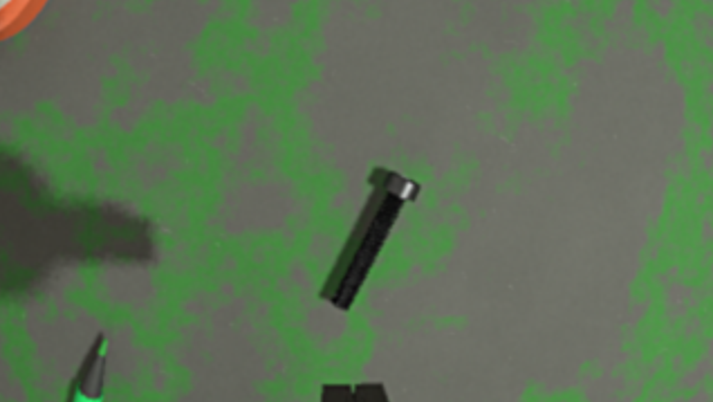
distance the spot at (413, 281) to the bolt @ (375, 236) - 4 centimeters
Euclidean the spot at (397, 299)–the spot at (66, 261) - 19 centimeters
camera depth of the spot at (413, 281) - 28 centimeters
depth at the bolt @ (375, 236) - 26 centimeters
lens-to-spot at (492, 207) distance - 28 centimeters
